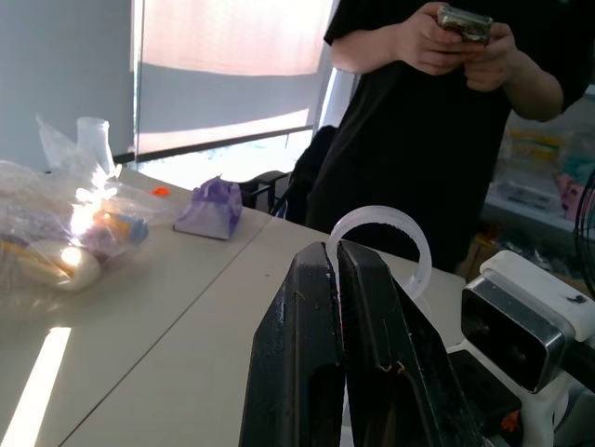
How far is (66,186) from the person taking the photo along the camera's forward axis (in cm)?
46.5

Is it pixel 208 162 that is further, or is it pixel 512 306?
pixel 208 162

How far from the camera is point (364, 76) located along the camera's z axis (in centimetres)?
77.2

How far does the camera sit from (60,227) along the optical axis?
41.9 cm

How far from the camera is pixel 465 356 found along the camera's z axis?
18.4cm

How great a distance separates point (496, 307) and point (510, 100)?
27.24 inches

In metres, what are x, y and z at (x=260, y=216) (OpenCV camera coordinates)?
(-0.069, -0.015, 0.723)

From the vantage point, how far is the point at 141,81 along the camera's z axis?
97.4 cm

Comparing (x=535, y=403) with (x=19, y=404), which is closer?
(x=535, y=403)

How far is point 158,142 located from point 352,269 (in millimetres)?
1131

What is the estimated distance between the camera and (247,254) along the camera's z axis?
22.93 inches

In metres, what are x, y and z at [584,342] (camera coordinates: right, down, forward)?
(0.109, 0.045, 0.135)

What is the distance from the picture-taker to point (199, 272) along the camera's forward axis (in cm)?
51.4

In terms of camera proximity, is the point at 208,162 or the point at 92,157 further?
the point at 208,162

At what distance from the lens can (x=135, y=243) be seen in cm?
48.0

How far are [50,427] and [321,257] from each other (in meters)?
0.325

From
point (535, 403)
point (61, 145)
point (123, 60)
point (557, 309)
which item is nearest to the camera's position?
point (557, 309)

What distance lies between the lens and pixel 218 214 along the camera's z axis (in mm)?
595

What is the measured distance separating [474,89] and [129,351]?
663 mm

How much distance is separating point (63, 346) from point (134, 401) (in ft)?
0.323

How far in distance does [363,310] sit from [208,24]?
48.97 inches

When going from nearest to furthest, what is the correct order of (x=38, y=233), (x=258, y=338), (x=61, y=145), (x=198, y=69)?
(x=258, y=338), (x=38, y=233), (x=61, y=145), (x=198, y=69)

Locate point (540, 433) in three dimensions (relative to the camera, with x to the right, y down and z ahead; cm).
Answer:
(11.1, 9.5, 16.3)
